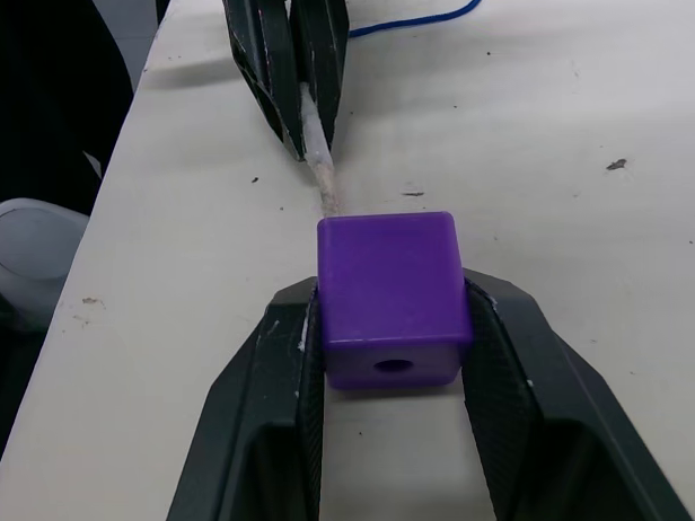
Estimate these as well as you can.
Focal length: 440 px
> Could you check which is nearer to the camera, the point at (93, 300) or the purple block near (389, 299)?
The purple block near (389, 299) is nearer.
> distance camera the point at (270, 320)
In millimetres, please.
76 millimetres, roughly.
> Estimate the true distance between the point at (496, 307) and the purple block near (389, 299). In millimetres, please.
roughly 18 millimetres
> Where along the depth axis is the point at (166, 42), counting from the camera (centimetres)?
Depth: 18.3 centimetres.
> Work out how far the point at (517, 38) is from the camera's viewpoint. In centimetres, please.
16.3 centimetres, roughly.
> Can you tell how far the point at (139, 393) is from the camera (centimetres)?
Close to 9.9 centimetres.
